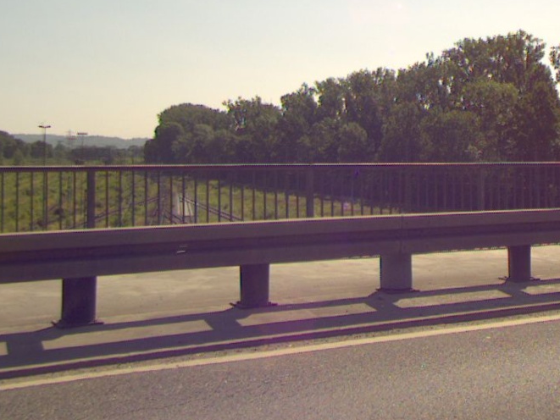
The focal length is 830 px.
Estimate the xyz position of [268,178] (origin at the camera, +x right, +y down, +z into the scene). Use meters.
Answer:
(-0.11, -0.36, 9.63)

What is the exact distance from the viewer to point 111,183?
2.67 metres

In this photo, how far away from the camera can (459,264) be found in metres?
8.06

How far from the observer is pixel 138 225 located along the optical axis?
272cm

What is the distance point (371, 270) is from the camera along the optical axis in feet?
25.9

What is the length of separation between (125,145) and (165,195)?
21 centimetres

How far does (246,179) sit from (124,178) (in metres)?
6.65

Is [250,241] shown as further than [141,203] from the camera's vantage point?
Yes

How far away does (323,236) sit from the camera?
6601 millimetres

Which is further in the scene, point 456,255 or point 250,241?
point 456,255

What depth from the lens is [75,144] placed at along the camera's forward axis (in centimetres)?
273

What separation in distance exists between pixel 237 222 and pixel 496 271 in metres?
2.85

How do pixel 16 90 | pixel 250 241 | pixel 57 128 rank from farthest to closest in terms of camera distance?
pixel 250 241
pixel 16 90
pixel 57 128

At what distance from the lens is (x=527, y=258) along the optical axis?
852 centimetres

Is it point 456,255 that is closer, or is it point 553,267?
point 553,267

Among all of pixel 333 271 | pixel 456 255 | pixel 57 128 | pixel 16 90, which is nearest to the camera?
pixel 57 128

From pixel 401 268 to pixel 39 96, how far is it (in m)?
4.78

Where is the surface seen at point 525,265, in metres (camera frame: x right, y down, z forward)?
(2.38, 0.52, 7.95)

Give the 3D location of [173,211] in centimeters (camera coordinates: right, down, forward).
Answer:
(-35, 0, 284)

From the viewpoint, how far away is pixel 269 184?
9.66m

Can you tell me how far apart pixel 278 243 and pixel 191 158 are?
2.99 m

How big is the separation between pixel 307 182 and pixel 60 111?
23.7ft

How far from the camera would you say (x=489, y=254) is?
8943 mm
